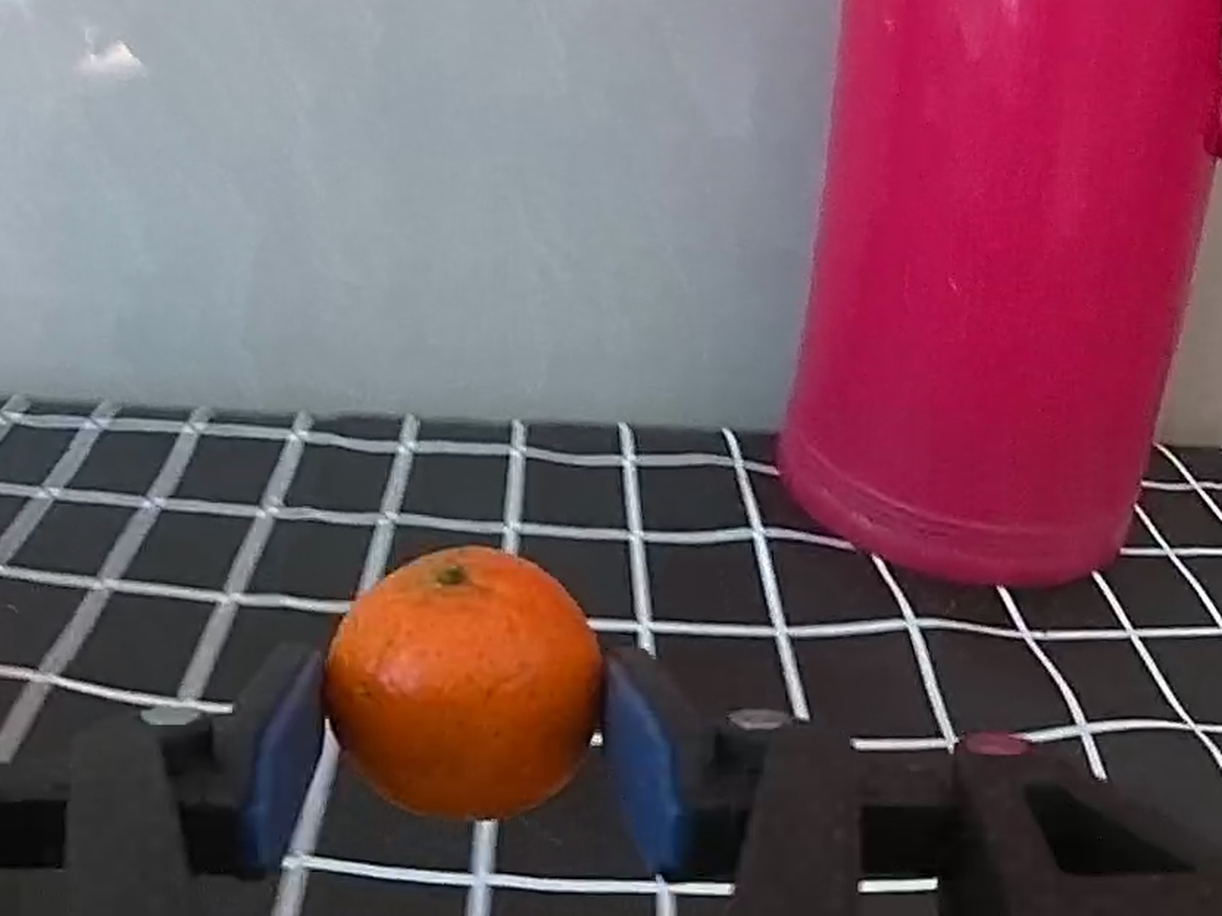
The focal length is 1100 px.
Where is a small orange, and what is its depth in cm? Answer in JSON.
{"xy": [462, 671], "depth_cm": 11.5}
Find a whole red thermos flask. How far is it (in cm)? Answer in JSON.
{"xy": [1043, 106], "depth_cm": 26.4}
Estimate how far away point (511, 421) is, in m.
0.44
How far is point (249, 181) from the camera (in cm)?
40.9
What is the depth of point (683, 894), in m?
0.21
